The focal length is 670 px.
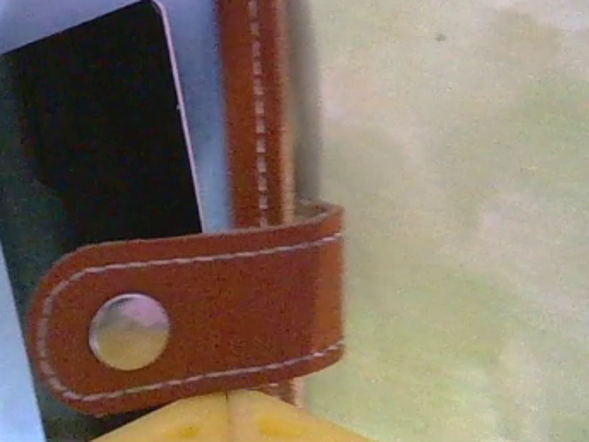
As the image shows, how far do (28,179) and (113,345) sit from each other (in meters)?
0.034

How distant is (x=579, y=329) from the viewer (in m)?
0.099

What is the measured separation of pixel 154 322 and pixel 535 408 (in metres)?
0.057

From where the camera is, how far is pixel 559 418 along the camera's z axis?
0.103 meters

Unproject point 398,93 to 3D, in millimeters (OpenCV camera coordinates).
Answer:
(15, -19, 101)

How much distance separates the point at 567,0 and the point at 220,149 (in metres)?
0.052

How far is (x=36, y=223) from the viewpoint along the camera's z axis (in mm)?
105

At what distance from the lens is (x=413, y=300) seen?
10.7 cm

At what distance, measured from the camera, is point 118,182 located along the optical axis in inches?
3.93

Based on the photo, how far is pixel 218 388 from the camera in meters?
0.091

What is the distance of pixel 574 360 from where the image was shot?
0.330 ft

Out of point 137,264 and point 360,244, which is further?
point 360,244

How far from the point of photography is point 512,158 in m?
0.097

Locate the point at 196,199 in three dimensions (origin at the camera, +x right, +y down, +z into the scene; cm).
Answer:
(-1.5, -0.3, 9.8)

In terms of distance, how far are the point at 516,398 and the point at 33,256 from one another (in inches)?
3.07

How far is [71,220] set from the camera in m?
0.103

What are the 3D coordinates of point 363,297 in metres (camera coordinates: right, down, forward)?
(0.011, 0.012, 0.110)

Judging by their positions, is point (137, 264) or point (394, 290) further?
point (394, 290)
